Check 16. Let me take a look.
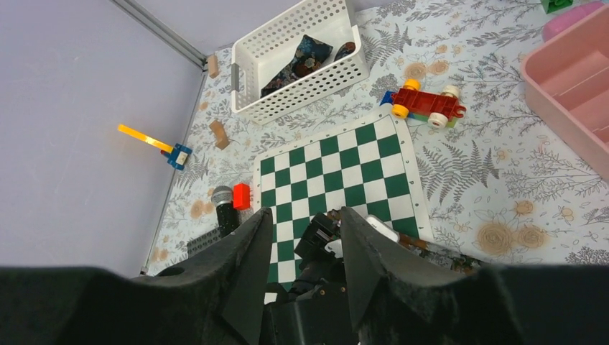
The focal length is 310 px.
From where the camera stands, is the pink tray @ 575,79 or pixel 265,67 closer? the pink tray @ 575,79
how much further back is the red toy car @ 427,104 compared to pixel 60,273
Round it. roughly 46 centimetres
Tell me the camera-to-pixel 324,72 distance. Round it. roughly 58 centimetres
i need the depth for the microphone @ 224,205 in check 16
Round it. roughly 65 centimetres
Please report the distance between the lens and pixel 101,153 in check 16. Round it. roughly 75 centimetres
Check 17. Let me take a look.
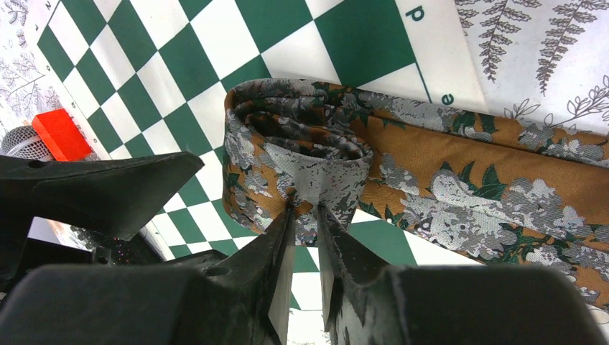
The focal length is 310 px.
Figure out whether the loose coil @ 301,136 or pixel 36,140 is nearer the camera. the loose coil @ 301,136
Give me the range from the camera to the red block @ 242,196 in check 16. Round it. roughly 65 centimetres
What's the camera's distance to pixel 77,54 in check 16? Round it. roughly 70 centimetres
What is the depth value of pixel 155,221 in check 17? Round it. roughly 32 centimetres
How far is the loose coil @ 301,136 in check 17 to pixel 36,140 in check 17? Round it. roughly 32 centimetres
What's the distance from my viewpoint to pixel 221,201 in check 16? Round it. roughly 65 centimetres
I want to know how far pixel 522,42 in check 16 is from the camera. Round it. roughly 48 centimetres
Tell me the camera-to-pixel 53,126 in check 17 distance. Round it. roughly 30 centimetres
